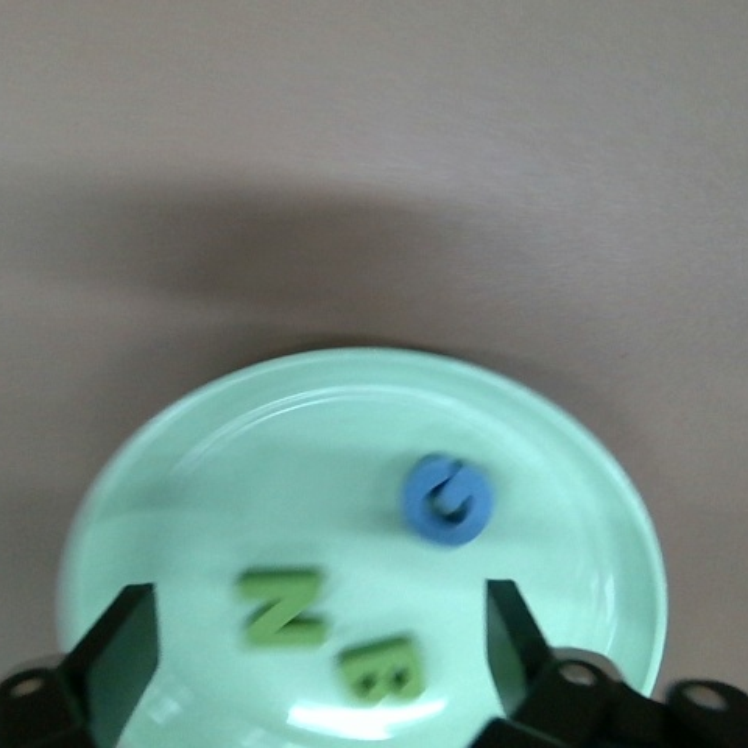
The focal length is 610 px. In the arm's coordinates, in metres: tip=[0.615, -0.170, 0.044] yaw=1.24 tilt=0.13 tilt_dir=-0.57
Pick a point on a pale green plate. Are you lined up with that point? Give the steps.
Pale green plate: at (275, 468)
Spot straight below the gripper: (332, 513)
Error right in the picture: about -0.019 m
Error up in the picture: about 0.017 m
Picture right, in the arm's axes = (cos(yaw), sin(yaw)) = (cos(1.24), sin(1.24)) = (0.325, 0.946)
Picture up, in the arm's axes = (-sin(yaw), cos(yaw)) = (-0.946, 0.325)
Move = error right * picture right + error up * picture up = -0.019 * (0.325, 0.946) + 0.017 * (-0.946, 0.325) = (-0.022, -0.012) m
Goal = tip + move = (0.615, -0.170) + (-0.022, -0.012) = (0.593, -0.182) m
Length of the move = sqrt((-0.022)^2 + (-0.012)^2) = 0.025 m
Lined up (within 0.02 m)? 0.025 >= 0.02, so no
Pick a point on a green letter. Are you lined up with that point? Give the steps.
Green letter: at (289, 591)
Spot straight below the gripper: (332, 513)
Error right in the picture: about -0.016 m
Error up in the picture: about -0.029 m
Picture right, in the arm's axes = (cos(yaw), sin(yaw)) = (cos(1.24), sin(1.24)) = (0.325, 0.946)
Picture up, in the arm's axes = (-sin(yaw), cos(yaw)) = (-0.946, 0.325)
Move = error right * picture right + error up * picture up = -0.016 * (0.325, 0.946) + (-0.029) * (-0.946, 0.325) = (0.022, -0.025) m
Goal = tip + move = (0.615, -0.170) + (0.022, -0.025) = (0.637, -0.195) m
Length of the move = sqrt(0.022^2 + (-0.025)^2) = 0.033 m
Lined up (within 0.02 m)? 0.033 >= 0.02, so no
